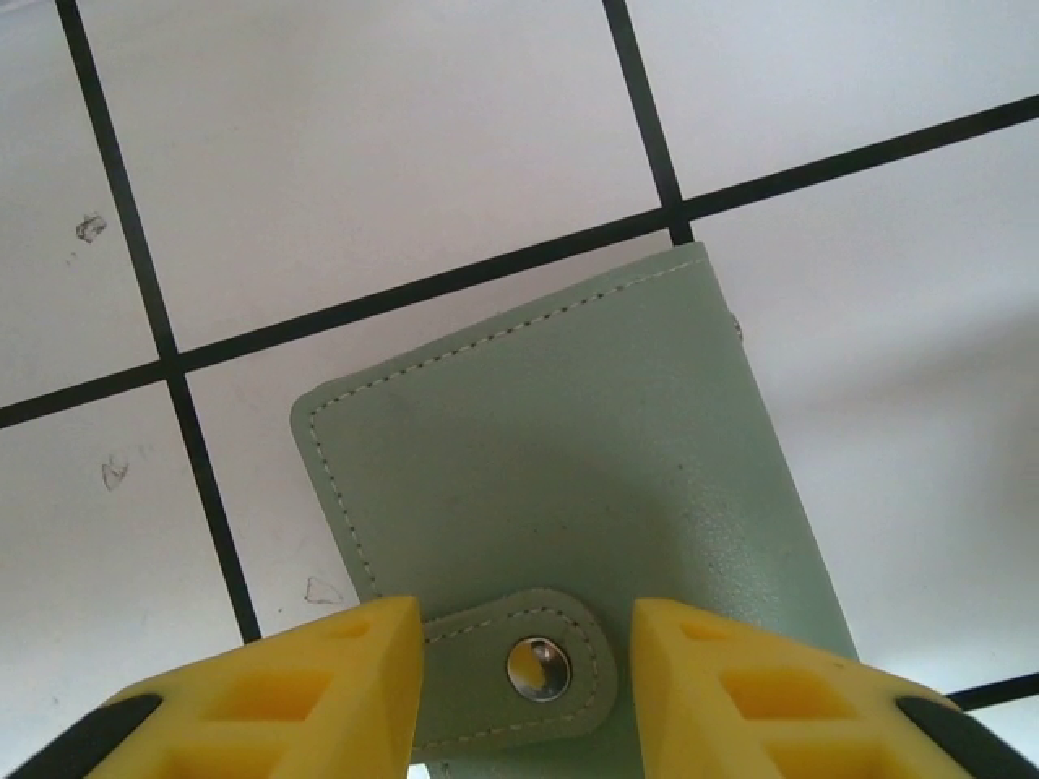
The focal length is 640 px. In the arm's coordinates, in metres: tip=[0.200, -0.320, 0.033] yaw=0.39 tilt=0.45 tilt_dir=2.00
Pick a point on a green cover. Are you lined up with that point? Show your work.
Green cover: pixel (578, 445)
Where the gripper would land: (526, 623)
Gap right in the picture ≈ 0.007 m
Gap up in the picture ≈ 0.026 m
Picture right, in the arm's axes = (cos(yaw), sin(yaw)) = (cos(0.39), sin(0.39)) = (0.925, 0.380)
Picture up, in the arm's axes = (-sin(yaw), cos(yaw)) = (-0.380, 0.925)
Move = gap right · picture right + gap up · picture up = 0.007 · (0.925, 0.380) + 0.026 · (-0.380, 0.925) = (-0.003, 0.027) m
Target = tip + move = (0.200, -0.320) + (-0.003, 0.027) = (0.197, -0.293) m
Length of the move = √((-0.003)² + 0.027²) = 0.027 m
Lined up (within 0.02 m)? 0.027 ≥ 0.02, so no
